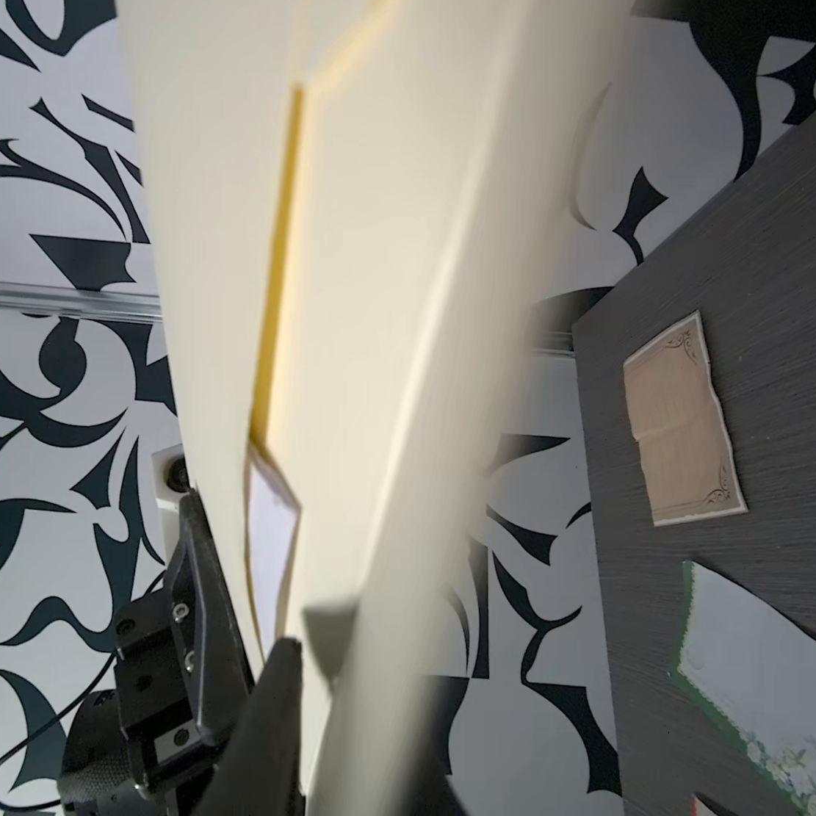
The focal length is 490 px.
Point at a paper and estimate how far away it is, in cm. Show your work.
Pixel: (672, 401)
Edges: (656, 337), (701, 519)
Size in the image = √((701 - 656)² + (519 - 337)²) = 187 px
Physical size ≈ 19.2 cm
Distance = focal length × physical size / size in the image = 490 × 19.2 / 187 = 50.3 cm
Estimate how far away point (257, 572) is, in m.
0.137
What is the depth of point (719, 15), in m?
0.365
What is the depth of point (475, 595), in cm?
71.8
